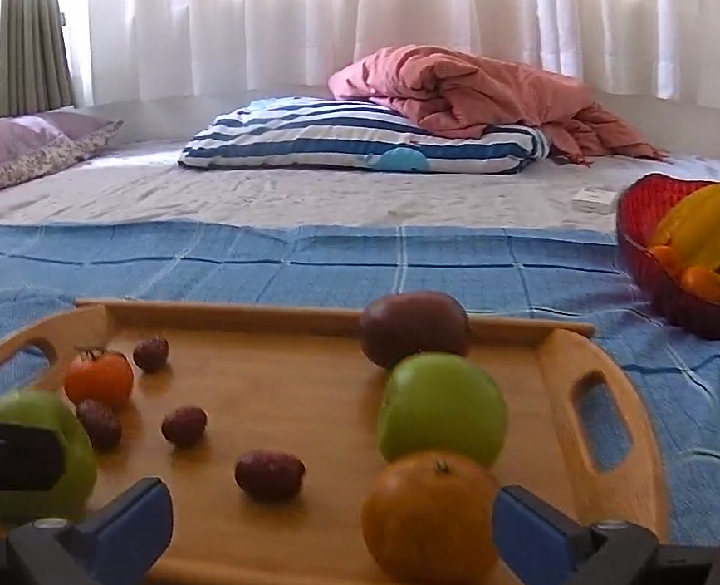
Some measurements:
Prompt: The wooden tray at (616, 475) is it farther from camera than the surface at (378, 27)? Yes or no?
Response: no

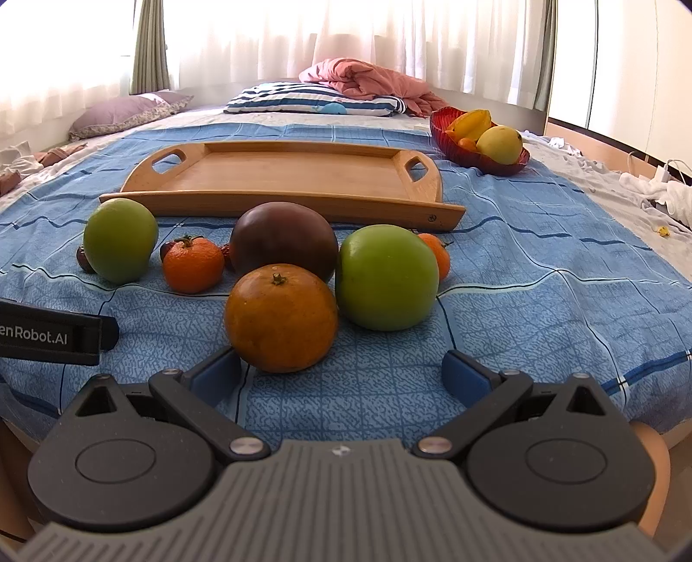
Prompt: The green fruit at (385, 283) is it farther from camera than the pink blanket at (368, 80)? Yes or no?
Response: no

